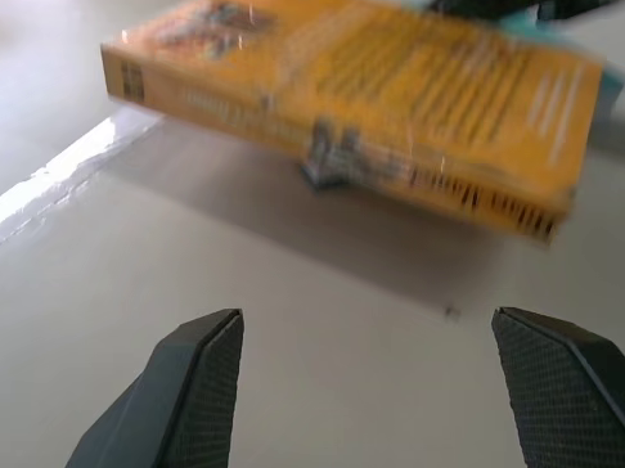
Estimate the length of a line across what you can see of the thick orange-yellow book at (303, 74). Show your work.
Real size ≈ 24.5 cm
Edges: (135, 28), (584, 152)
Apparent size = √((584 − 135)² + (152 − 28)²) = 466 px
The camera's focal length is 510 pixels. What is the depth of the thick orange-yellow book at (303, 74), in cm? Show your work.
Distance from the camera = focal length × real size / apparent size = 510 × 24.5 / 466 = 26.8 cm
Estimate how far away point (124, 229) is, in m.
0.254
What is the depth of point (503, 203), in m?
0.224
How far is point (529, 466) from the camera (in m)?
0.088
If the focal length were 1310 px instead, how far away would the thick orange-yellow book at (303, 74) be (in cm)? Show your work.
Distance from the camera = focal length × real size / apparent size = 1310 × 24.5 / 466 = 68.9 cm
